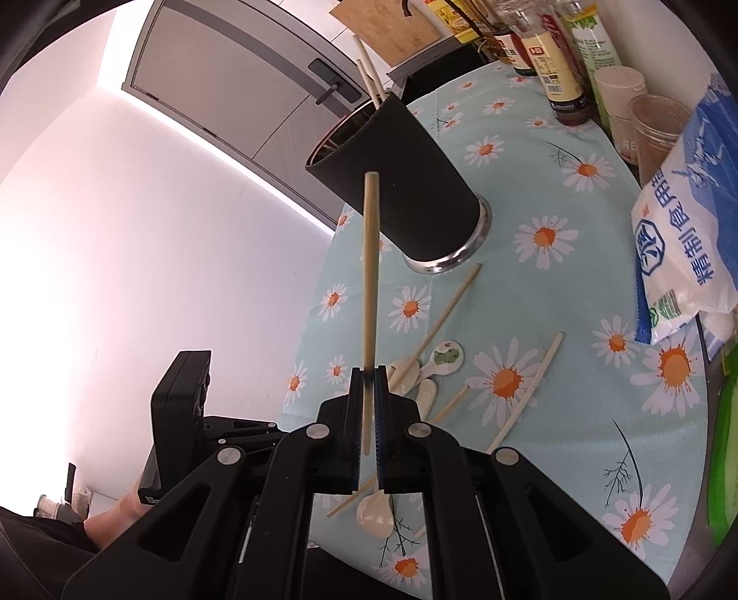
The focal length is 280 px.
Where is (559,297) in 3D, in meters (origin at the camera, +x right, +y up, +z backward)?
(0.152, 0.007, -0.184)

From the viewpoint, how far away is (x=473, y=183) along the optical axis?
0.31 meters

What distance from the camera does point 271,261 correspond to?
1.59m

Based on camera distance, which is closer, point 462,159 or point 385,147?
point 385,147

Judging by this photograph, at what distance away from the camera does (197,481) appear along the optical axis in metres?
0.05

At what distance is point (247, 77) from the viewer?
93.3 cm

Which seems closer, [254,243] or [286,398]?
[286,398]

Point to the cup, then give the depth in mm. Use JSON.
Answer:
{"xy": [397, 194], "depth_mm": 224}

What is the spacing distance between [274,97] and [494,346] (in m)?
1.45

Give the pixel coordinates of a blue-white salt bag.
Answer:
(683, 250)

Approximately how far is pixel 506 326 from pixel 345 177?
17.8 centimetres

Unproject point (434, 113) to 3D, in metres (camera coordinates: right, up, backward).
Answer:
(0.145, 0.407, -0.483)

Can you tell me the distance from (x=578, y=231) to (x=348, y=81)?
1216 millimetres

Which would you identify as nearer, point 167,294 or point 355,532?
point 355,532

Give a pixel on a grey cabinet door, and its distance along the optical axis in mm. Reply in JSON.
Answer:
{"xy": [240, 87], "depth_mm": 984}

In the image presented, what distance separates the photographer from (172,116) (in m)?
1.07

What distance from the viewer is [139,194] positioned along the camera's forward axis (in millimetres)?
1028

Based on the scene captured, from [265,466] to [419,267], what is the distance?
270mm

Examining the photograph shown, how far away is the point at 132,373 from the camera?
971 millimetres

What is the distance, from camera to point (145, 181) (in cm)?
105.0
